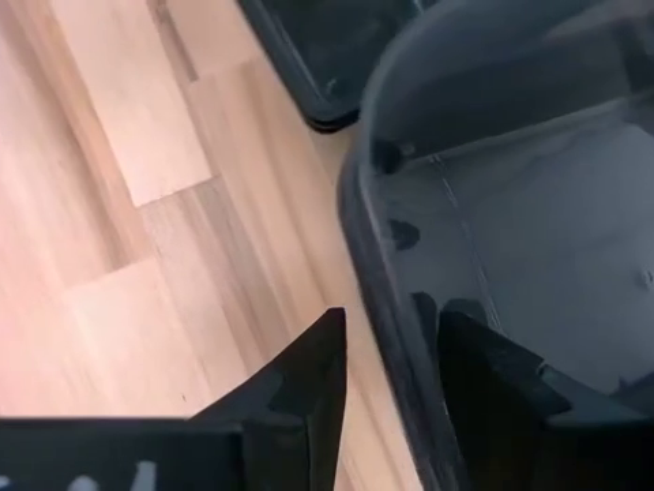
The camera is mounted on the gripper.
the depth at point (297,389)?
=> 6.6 centimeters.
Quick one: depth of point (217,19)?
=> 23.9 centimeters.
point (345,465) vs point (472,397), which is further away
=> Point (345,465).
